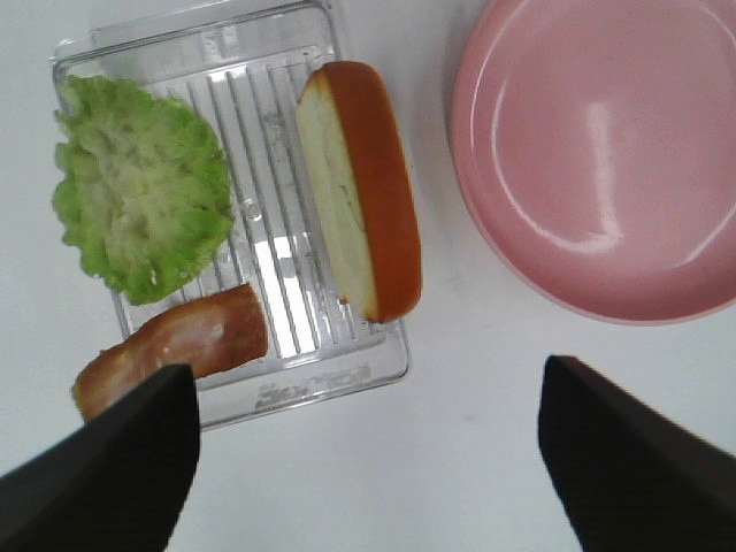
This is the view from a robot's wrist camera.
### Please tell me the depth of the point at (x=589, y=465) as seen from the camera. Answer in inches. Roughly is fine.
4 in

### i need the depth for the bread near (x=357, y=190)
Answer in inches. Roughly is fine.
7 in

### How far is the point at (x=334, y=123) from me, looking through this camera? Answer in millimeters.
195 mm

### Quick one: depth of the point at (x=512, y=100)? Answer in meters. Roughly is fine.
0.32 m

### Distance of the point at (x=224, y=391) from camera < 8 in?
no

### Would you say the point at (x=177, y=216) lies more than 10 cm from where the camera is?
yes

